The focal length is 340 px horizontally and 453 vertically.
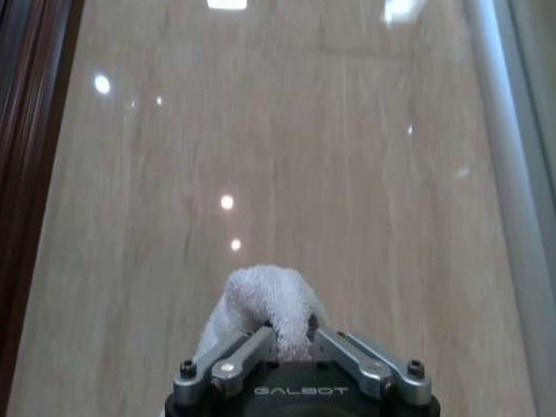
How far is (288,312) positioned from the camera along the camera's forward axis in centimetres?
18.1

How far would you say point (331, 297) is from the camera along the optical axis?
34.8 centimetres

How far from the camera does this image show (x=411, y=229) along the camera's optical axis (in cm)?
37.5

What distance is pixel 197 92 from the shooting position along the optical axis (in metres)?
0.401

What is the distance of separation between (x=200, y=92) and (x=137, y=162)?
97 millimetres

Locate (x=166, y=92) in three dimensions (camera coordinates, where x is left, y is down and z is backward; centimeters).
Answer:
(13.3, -10.4, -39.8)

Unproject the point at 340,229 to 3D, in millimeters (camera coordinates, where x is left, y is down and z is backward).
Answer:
(-68, 17, -369)

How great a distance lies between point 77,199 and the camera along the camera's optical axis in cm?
35.4

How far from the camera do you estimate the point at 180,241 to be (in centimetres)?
35.1

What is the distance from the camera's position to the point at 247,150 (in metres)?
0.386

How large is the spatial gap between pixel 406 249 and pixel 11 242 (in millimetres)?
396

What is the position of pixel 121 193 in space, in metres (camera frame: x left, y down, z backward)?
(0.170, -0.013, -0.361)

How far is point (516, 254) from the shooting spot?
1.210 ft

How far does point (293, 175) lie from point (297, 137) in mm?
38

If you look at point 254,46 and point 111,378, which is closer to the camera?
point 111,378

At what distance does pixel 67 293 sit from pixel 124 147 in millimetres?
130

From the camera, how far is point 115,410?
0.305 meters

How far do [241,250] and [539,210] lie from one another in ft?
1.045

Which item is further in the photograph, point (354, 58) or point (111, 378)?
point (354, 58)

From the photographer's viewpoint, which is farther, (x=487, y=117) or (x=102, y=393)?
(x=487, y=117)

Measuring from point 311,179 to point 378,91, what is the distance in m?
0.127
